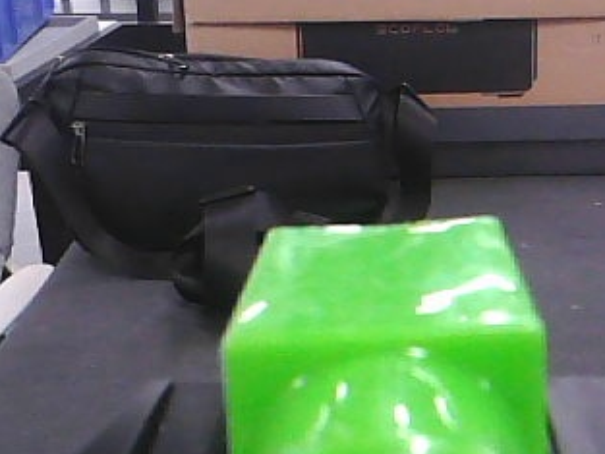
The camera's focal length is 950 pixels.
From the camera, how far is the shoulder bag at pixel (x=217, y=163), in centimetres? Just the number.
79.3
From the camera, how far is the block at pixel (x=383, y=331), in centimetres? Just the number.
8.9
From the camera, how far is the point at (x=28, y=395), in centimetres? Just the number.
63.8
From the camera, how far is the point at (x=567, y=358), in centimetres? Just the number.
62.9
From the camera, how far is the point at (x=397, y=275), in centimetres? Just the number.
9.8
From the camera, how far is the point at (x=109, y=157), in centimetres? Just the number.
79.4
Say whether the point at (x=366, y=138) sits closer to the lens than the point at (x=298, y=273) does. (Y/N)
N.
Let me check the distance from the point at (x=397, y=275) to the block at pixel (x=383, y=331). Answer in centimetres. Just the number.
1.0
